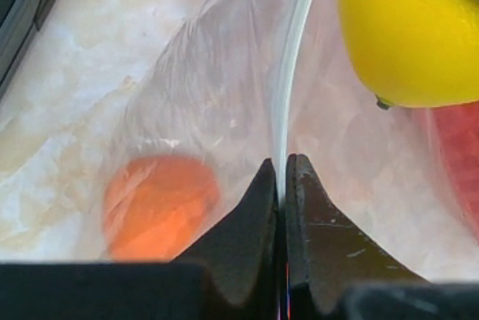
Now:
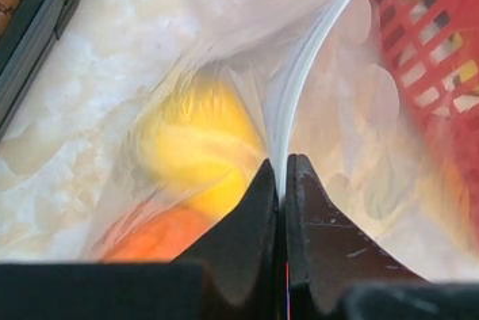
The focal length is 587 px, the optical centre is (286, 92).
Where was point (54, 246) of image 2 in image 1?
[41, 243]
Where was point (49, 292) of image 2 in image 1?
on the gripper
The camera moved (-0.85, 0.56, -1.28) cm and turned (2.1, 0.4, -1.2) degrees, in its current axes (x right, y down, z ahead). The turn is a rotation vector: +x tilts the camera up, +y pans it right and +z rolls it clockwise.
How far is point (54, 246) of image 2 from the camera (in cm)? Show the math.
In image 1: (41, 243)
Lens distortion: small
With the camera's turn undone = (41, 243) rotated by (-2.1, -0.4, 1.2) degrees = (30, 261)
Parallax in x = 30 − 54 = -24 px
Pixels from centre = 30 − 286 = -256 px
Depth = (focal length × move right − pixels from centre × move ahead) / parallax = (587 × (-0.85) − (-256) × (-1.28)) / (-24) = (-498.95 − 327.68) / (-24) = -826.63 / (-24) = 34.4 cm
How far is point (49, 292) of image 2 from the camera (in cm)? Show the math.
In image 1: it moves with the camera, so can't triangulate
Estimated depth ≈ 3.3 cm
